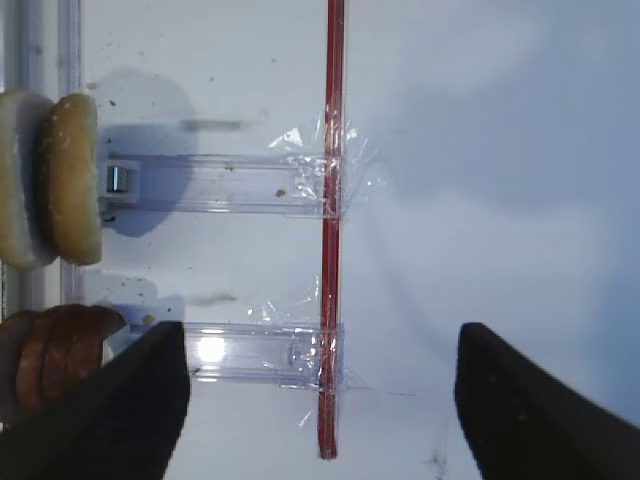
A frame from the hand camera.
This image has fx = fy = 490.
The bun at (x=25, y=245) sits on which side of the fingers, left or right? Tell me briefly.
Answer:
left
